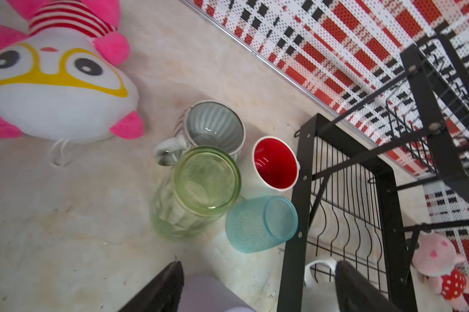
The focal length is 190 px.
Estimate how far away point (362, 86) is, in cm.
55.7
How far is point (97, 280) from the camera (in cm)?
20.4
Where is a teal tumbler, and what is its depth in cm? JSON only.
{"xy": [261, 224], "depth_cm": 22.7}
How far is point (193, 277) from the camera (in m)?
0.245
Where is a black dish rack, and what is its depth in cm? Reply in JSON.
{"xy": [438, 122], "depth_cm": 19.2}
